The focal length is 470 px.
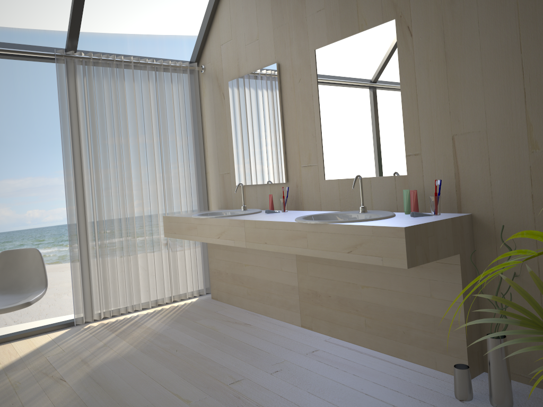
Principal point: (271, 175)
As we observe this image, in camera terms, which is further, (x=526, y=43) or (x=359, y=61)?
(x=359, y=61)

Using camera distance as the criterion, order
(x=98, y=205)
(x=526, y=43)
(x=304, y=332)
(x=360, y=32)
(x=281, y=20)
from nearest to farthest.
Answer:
(x=526, y=43) → (x=360, y=32) → (x=304, y=332) → (x=281, y=20) → (x=98, y=205)

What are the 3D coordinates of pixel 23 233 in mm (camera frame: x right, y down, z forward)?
(-6586, 1555, 12443)

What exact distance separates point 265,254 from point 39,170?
11160 millimetres

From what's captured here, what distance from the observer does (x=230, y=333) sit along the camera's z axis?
3.15 m

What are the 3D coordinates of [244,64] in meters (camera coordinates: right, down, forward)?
(-0.21, -0.89, 3.75)

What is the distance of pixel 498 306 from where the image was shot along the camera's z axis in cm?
221

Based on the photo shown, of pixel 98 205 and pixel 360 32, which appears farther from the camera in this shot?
pixel 98 205

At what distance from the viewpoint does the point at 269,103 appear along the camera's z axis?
3.49 m

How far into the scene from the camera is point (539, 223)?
205cm

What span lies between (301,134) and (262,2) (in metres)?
1.09

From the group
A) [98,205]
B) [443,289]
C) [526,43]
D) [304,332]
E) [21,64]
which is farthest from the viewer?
[21,64]

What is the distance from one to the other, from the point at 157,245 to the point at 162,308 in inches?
20.7

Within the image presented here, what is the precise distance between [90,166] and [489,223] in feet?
9.28

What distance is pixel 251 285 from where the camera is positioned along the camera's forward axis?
3612 millimetres

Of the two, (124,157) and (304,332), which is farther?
(124,157)

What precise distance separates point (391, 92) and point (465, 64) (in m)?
0.46

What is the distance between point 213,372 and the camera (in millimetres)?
2524

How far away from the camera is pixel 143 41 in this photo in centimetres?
1387

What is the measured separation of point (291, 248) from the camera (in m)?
2.57

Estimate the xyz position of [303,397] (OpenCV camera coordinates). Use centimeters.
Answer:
(15, 103, 217)

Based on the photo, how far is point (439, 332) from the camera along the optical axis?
7.60 feet

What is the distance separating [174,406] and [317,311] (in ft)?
3.76
